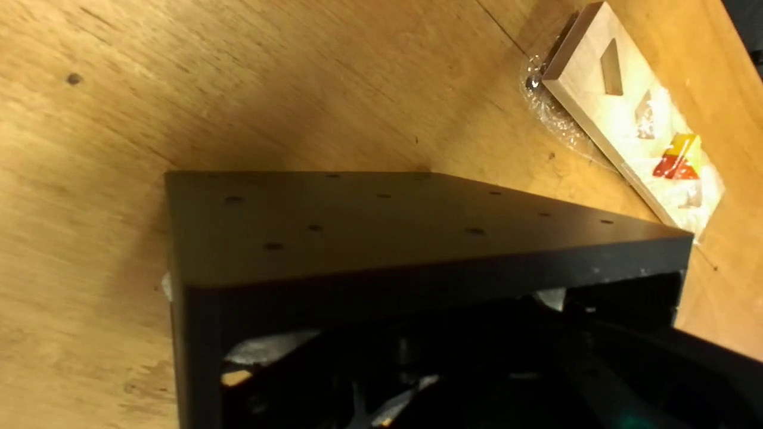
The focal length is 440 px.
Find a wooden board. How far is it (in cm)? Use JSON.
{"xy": [599, 79], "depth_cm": 25.7}
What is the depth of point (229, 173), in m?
0.19
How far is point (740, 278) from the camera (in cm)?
42.8
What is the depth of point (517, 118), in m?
0.26
